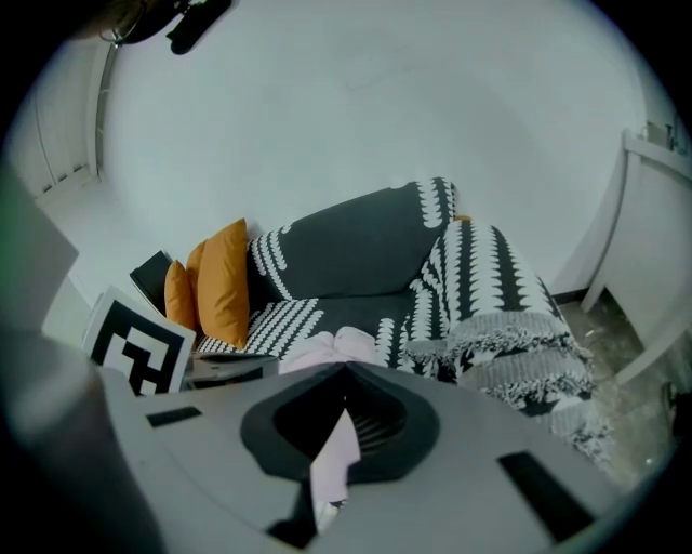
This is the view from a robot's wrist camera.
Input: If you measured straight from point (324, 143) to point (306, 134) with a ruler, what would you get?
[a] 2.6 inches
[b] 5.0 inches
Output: [a] 2.6 inches
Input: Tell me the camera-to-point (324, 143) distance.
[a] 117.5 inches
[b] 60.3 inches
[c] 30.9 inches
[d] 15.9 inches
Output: [d] 15.9 inches
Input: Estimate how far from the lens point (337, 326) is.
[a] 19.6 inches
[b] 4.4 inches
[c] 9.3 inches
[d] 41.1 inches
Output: [a] 19.6 inches
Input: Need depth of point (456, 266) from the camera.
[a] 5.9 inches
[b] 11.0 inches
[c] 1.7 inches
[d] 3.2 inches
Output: [b] 11.0 inches
